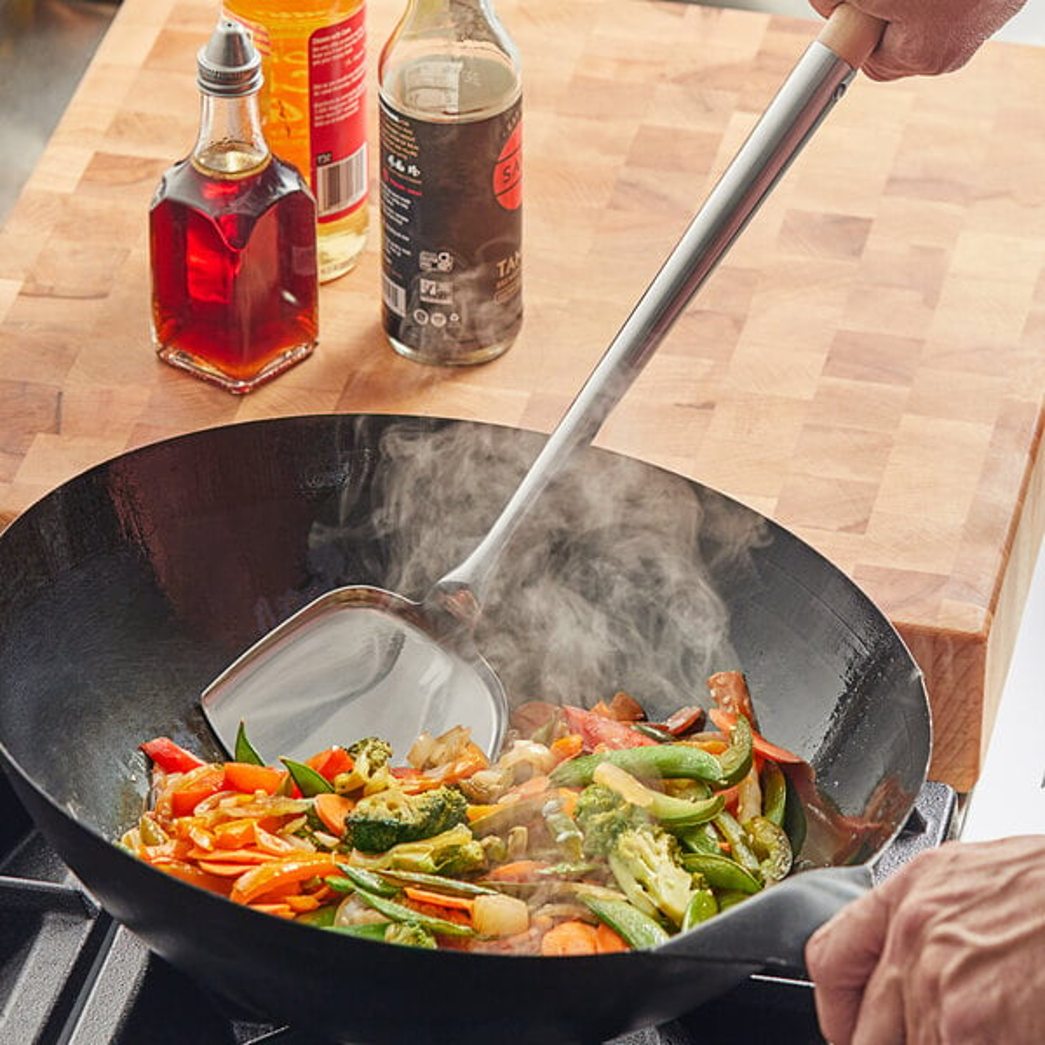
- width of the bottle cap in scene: 2.6 cm.
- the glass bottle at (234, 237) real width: 7.1 cm.
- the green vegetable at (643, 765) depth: 113.2 cm.
